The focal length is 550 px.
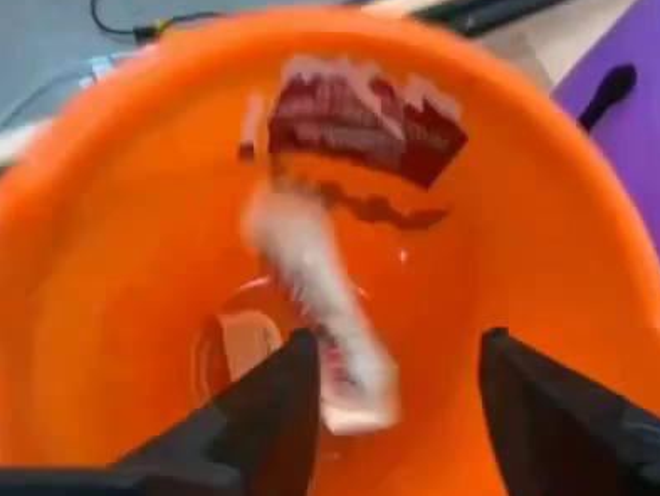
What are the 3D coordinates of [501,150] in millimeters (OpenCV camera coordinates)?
(52, -29, 163)

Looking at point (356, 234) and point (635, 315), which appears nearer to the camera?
point (635, 315)

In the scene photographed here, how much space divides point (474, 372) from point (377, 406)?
0.159 ft

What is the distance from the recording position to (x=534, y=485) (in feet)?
0.260

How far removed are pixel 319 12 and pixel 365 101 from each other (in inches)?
1.21

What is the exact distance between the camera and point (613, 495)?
0.195 feet

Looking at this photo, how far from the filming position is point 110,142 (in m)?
0.127

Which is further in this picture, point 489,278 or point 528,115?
point 489,278

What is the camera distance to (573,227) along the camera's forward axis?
0.156 meters

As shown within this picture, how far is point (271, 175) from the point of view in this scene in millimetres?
196

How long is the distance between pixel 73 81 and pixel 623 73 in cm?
116.6

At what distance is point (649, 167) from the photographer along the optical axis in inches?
7.03

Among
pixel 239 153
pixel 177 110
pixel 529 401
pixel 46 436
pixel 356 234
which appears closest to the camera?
pixel 529 401

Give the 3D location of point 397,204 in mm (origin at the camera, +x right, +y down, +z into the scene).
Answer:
(26, -17, 207)

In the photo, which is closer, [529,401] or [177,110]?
[529,401]

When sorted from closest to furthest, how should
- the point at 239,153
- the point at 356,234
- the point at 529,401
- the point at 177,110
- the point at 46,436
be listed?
the point at 529,401 < the point at 46,436 < the point at 177,110 < the point at 239,153 < the point at 356,234

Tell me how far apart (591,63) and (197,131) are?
0.171m

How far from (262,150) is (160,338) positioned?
0.077 meters

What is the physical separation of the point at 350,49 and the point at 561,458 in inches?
4.48

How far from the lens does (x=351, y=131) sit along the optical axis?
17.6 centimetres

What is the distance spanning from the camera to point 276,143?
17.8 centimetres

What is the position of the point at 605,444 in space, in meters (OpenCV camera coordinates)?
(0.032, 0.023, 0.061)

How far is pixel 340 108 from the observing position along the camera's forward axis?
0.544ft
